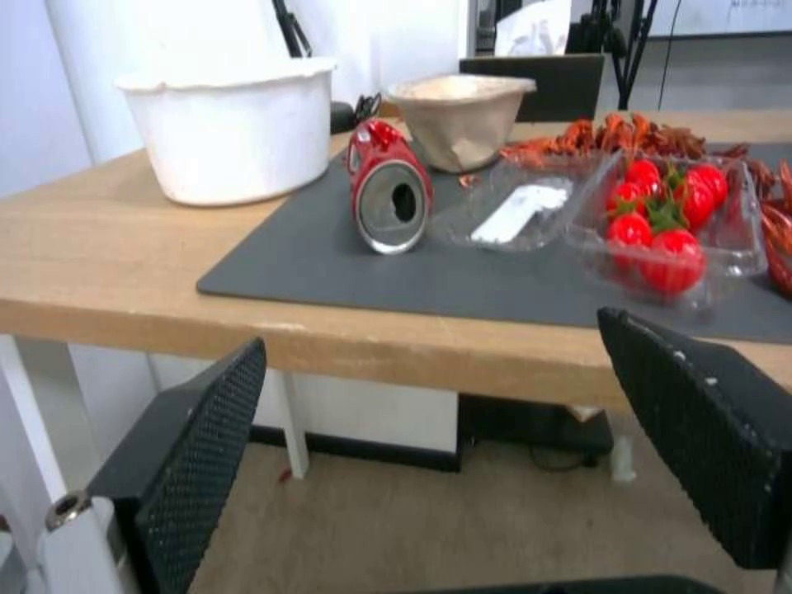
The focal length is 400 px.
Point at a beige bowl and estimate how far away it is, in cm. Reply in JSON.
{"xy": [460, 116], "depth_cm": 40.8}
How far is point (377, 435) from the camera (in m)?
1.183
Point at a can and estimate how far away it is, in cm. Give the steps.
Location: (392, 184)
Edge pixels: (351, 191), (430, 180)
Size in pixels = √((430 - 351)² + (191 - 180)²) = 80 px
Physical size ≈ 5.7 cm
Distance = focal length · physical size / size in pixels = 400 · 5.7 / 80 = 28.5 cm
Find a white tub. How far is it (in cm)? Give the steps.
Location: (229, 139)
Edge pixels: (144, 143), (329, 125)
Size in pixels = √((329 - 144)² + (143 - 125)²) = 186 px
Physical size ≈ 18.6 cm
Distance = focal length · physical size / size in pixels = 400 · 18.6 / 186 = 40.0 cm
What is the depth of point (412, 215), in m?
0.300
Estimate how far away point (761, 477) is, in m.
0.067
